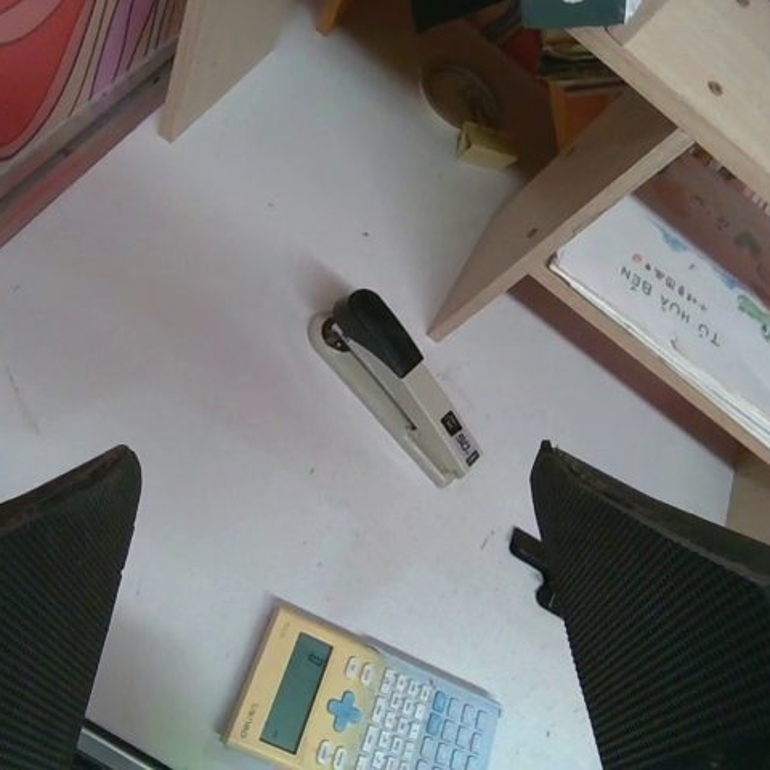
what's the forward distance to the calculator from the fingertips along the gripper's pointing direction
8 mm
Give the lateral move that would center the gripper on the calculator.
3 mm to the left
